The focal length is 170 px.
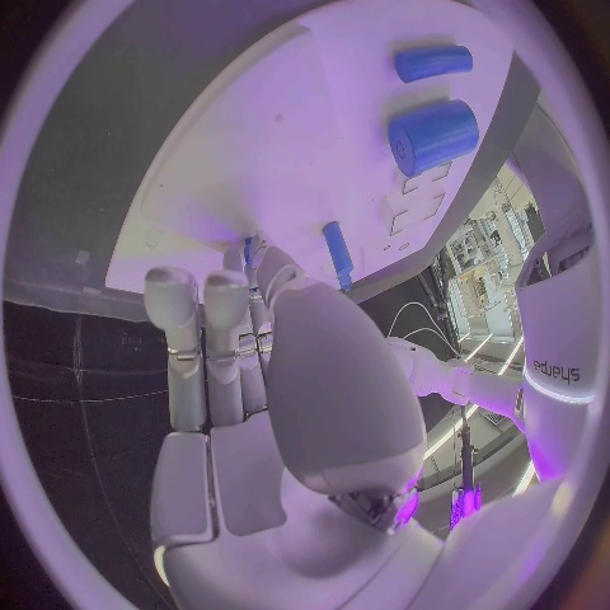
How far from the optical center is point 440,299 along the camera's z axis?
2.093 feet

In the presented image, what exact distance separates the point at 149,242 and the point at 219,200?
7.3cm

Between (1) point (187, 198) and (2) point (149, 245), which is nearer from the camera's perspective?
(1) point (187, 198)

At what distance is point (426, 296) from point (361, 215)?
0.74m

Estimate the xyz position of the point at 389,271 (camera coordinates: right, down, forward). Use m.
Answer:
(0.251, -0.072, 0.433)

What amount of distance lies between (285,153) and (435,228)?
1.057ft

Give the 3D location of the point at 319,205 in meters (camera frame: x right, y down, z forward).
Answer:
(0.018, -0.068, 0.137)

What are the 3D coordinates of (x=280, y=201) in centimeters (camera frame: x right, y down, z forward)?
(-1.4, -6.1, 11.8)

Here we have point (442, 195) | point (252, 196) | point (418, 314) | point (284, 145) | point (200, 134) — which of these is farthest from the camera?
point (418, 314)

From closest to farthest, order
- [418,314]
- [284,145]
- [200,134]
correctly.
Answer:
[200,134] → [284,145] → [418,314]

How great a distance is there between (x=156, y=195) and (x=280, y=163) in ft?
0.24

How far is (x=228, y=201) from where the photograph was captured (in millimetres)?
99

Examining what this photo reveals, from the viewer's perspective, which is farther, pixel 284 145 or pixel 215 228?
pixel 215 228

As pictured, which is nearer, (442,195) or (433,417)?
(442,195)

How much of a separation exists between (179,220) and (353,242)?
19.7 centimetres

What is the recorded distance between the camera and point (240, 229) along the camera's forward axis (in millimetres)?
126

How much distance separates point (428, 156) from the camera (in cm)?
7.3

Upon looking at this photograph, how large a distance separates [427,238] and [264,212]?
345 mm

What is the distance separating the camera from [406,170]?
0.09 m

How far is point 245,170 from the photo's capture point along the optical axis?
0.279ft

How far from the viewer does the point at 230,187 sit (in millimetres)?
90

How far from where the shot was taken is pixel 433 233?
0.914ft

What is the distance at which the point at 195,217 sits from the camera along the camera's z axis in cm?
9.7
